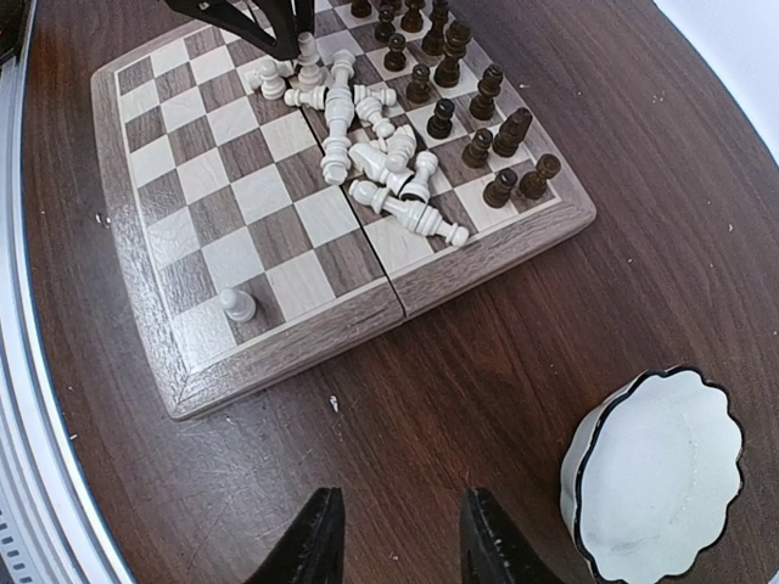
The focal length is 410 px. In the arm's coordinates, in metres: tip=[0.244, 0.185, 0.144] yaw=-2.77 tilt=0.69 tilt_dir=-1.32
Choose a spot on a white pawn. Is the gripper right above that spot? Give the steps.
White pawn: at (236, 303)
Spot straight below the gripper: (379, 451)
Gap right in the picture ≈ -0.074 m
Gap up in the picture ≈ 0.078 m
Picture right, in the arm's axes = (cos(yaw), sin(yaw)) = (cos(-2.77), sin(-2.77)) = (-0.932, -0.363)
Picture up, in the arm's axes = (-sin(yaw), cos(yaw)) = (0.363, -0.932)
Move = gap right * picture right + gap up * picture up = -0.074 * (-0.932, -0.363) + 0.078 * (0.363, -0.932) = (0.097, -0.046) m
New position = tip + move = (0.244, 0.185) + (0.097, -0.046) = (0.341, 0.139) m
Distance to move = sqrt(0.097^2 + (-0.046)^2) = 0.107 m
Lined up (within 0.02 m)? 0.107 >= 0.02, so no
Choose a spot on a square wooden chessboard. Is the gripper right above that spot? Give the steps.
Square wooden chessboard: at (220, 201)
Spot straight below the gripper: (379, 451)
Gap right in the picture ≈ -0.093 m
Gap up in the picture ≈ 0.140 m
Picture right, in the arm's axes = (cos(yaw), sin(yaw)) = (cos(-2.77), sin(-2.77)) = (-0.932, -0.363)
Picture up, in the arm's axes = (-sin(yaw), cos(yaw)) = (0.363, -0.932)
Move = gap right * picture right + gap up * picture up = -0.093 * (-0.932, -0.363) + 0.140 * (0.363, -0.932) = (0.137, -0.097) m
New position = tip + move = (0.244, 0.185) + (0.137, -0.097) = (0.381, 0.088) m
Distance to move = sqrt(0.137^2 + (-0.097)^2) = 0.168 m
Lined up (within 0.02 m)? 0.168 >= 0.02, so no
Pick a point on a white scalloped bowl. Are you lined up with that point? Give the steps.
White scalloped bowl: at (650, 477)
Spot straight below the gripper: (379, 451)
Gap right in the picture ≈ 0.178 m
Gap up in the picture ≈ -0.036 m
Picture right, in the arm's axes = (cos(yaw), sin(yaw)) = (cos(-2.77), sin(-2.77)) = (-0.932, -0.363)
Picture up, in the arm's axes = (-sin(yaw), cos(yaw)) = (0.363, -0.932)
Move = gap right * picture right + gap up * picture up = 0.178 * (-0.932, -0.363) + (-0.036) * (0.363, -0.932) = (-0.179, -0.031) m
New position = tip + move = (0.244, 0.185) + (-0.179, -0.031) = (0.065, 0.154) m
Distance to move = sqrt((-0.179)^2 + (-0.031)^2) = 0.182 m
Lined up (within 0.02 m)? 0.182 >= 0.02, so no
